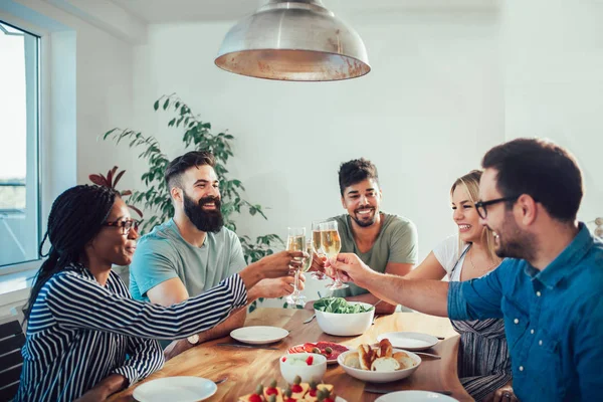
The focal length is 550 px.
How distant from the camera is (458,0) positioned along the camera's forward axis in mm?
3916

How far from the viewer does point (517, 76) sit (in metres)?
3.85

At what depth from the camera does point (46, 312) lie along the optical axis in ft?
5.04

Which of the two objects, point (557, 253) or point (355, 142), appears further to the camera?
point (355, 142)

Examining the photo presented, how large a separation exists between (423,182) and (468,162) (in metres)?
0.36

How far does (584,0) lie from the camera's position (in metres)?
3.04

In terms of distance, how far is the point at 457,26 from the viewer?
13.3 ft

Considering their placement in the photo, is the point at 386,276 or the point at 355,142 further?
the point at 355,142

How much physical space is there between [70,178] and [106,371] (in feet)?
7.85

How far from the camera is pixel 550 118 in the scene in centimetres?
337

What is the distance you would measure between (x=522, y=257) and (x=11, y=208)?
3.12m

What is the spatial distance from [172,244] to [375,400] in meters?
1.47

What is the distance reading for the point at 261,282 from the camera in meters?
2.20

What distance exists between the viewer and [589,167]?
10.00ft

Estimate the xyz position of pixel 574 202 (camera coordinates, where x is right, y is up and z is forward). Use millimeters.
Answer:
(697, -4, 1411)

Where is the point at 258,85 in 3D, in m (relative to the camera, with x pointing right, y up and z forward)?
(-0.34, 0.91, 4.34)

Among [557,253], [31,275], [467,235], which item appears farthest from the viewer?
[31,275]

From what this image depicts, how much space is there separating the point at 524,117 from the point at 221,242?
2.23 m

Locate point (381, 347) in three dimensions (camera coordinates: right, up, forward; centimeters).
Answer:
(23, -43, 162)

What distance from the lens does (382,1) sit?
3.99 metres

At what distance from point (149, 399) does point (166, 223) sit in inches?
55.5

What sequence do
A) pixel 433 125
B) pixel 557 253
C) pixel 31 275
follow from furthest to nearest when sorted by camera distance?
pixel 433 125, pixel 31 275, pixel 557 253

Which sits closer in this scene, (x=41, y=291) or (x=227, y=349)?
(x=41, y=291)
